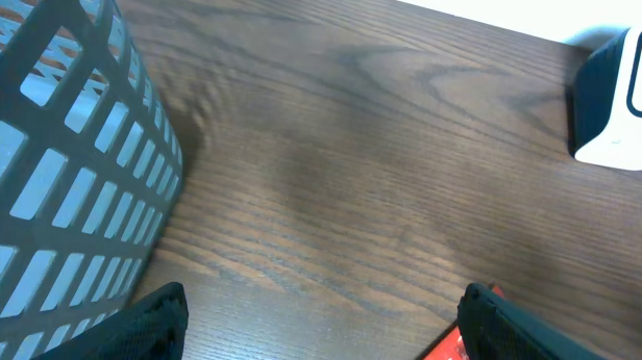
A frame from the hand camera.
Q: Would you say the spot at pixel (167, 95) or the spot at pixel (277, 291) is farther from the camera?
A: spot at pixel (167, 95)
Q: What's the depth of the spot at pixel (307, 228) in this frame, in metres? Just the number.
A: 0.32
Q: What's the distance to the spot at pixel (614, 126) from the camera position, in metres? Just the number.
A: 0.31
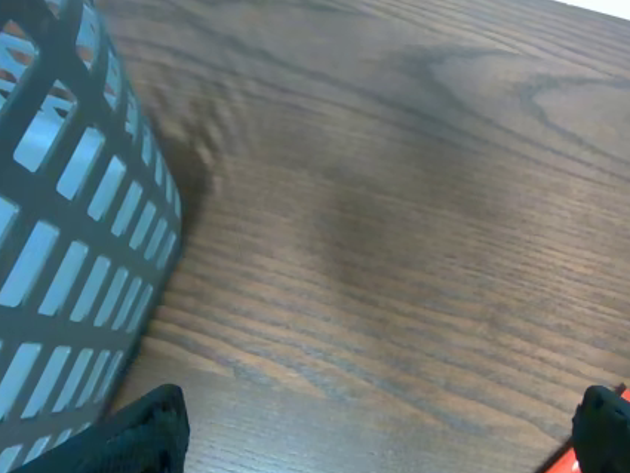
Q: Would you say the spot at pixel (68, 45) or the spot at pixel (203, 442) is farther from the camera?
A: spot at pixel (203, 442)
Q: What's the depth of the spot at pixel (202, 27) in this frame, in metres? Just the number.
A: 0.39
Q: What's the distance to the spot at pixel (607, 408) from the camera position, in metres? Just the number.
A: 0.08
